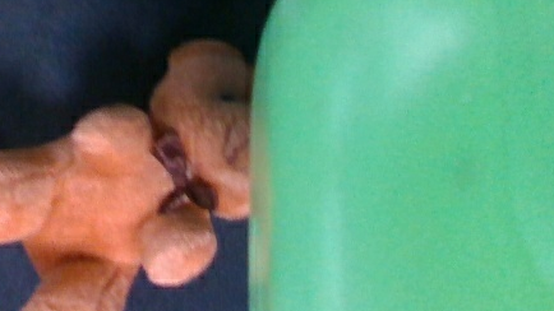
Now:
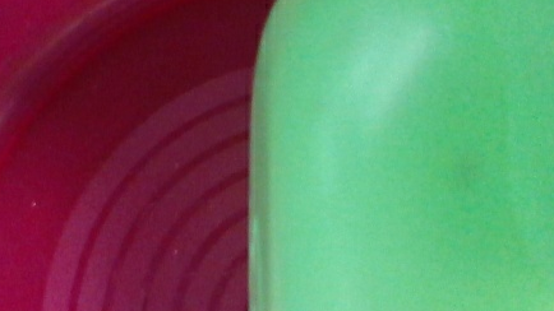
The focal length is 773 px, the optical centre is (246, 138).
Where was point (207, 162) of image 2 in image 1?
out of view
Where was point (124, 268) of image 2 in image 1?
out of view
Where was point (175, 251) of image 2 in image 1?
out of view
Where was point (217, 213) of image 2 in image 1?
out of view
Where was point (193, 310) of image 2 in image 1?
out of view
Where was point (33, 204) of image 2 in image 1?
out of view
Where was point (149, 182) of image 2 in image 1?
out of view
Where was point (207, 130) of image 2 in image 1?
out of view
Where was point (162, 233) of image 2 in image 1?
out of view
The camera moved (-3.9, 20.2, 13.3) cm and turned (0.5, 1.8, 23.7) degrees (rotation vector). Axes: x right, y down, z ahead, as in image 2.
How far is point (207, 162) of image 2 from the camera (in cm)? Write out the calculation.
Same point in image 1: out of view, so can't triangulate
Depth by eye ≈ 15.6 cm
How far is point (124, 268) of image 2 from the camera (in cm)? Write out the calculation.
Same point in image 1: out of view, so can't triangulate
Depth by eye ≈ 15.6 cm
